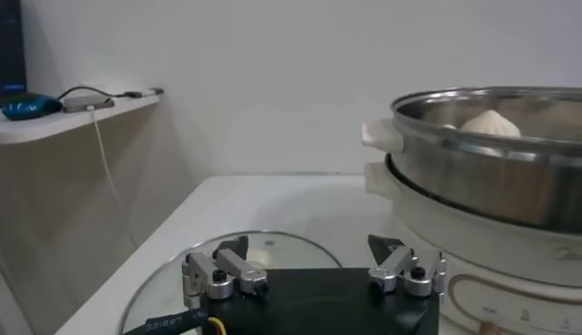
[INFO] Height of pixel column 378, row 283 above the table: 8 inches
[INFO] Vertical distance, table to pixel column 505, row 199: 7 inches
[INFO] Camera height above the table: 12 inches
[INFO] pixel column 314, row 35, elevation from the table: 12 inches
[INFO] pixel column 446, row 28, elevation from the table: 12 inches
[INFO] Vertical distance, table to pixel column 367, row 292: 8 inches
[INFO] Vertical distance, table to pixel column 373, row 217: 0 inches
